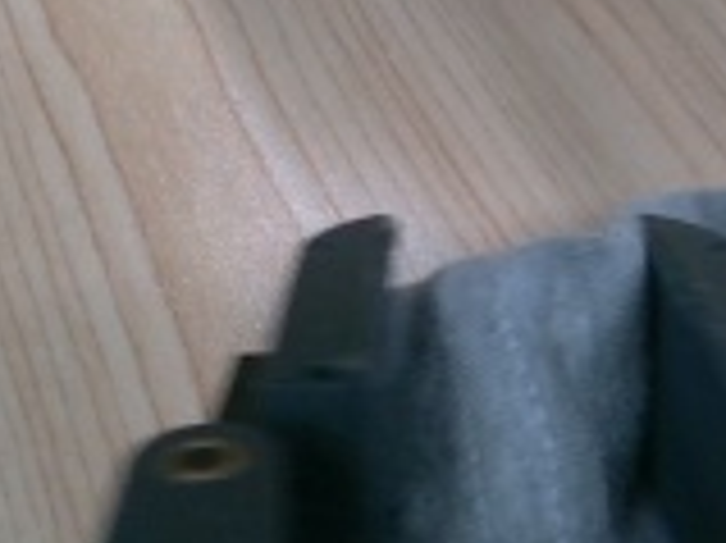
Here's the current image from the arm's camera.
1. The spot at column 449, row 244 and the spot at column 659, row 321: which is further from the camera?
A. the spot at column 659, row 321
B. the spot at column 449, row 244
B
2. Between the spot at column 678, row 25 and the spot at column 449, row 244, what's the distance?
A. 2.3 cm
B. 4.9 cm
B
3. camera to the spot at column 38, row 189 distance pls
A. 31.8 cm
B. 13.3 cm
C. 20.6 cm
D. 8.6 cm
B
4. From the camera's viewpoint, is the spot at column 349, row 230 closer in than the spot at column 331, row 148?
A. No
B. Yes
B
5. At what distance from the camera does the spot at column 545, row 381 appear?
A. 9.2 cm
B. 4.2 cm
A
